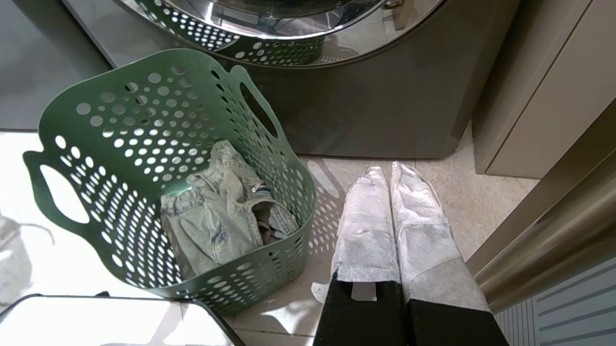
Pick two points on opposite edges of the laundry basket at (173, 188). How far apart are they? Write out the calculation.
Real span ~ 43.5 cm
Opposite edges: (105, 72), (244, 309)
Span in pixels = sqrt((244 - 105)**2 + (309 - 72)**2) = 275 px
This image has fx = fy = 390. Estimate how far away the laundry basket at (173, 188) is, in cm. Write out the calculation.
Depth = focal length * real span / span in pixels = 390 * 43.5 / 275 = 61.7 cm
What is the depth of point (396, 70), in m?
0.61
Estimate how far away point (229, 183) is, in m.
0.79
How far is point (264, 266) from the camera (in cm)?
56.6
